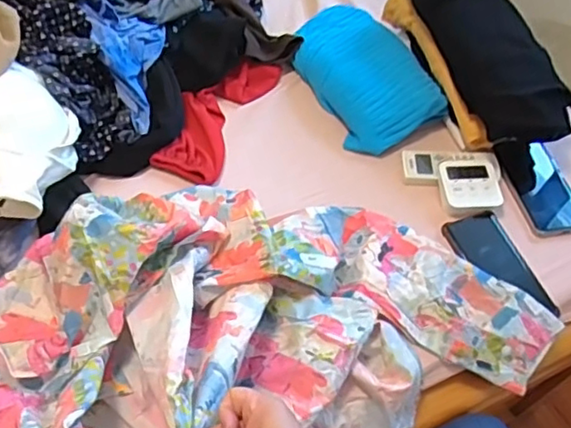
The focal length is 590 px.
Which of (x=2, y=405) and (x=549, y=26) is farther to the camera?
(x=549, y=26)

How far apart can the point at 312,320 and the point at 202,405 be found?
180mm

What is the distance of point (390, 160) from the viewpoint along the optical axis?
34.82 inches

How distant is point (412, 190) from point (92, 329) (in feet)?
1.54

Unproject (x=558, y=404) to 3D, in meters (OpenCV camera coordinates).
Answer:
(0.532, 0.376, 1.203)

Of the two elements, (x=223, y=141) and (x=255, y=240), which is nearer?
(x=255, y=240)

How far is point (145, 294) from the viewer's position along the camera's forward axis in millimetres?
656

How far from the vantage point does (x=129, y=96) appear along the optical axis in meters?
0.84

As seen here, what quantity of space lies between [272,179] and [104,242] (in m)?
0.30

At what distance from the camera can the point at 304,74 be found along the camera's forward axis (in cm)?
97.0

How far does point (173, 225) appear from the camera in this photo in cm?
65.7

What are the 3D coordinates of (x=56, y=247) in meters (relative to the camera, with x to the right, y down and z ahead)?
(-0.259, 0.037, 0.650)

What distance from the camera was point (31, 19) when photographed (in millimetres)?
796

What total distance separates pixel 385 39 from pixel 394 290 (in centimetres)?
45.7

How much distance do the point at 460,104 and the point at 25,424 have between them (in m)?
0.70

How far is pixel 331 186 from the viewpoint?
856 mm

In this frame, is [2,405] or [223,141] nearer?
[2,405]

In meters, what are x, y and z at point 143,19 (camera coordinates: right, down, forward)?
(-0.219, -0.297, 0.916)

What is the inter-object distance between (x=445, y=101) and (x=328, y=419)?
0.50m

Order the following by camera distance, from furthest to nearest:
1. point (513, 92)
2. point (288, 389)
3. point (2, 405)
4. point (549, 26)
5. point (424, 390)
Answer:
1. point (549, 26)
2. point (513, 92)
3. point (424, 390)
4. point (288, 389)
5. point (2, 405)

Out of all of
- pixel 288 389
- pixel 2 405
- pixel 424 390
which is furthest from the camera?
pixel 424 390

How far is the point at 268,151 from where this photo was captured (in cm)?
89.2

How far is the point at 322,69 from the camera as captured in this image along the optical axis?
95.2cm
